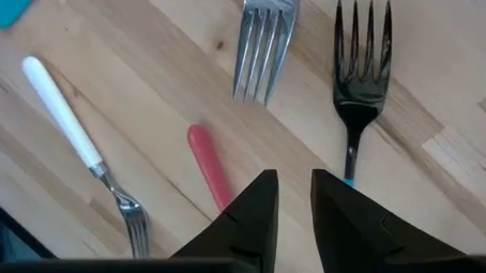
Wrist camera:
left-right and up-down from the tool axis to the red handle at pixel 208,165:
Left by 47 mm, then down by 38 mm
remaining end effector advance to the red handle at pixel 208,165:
92 mm
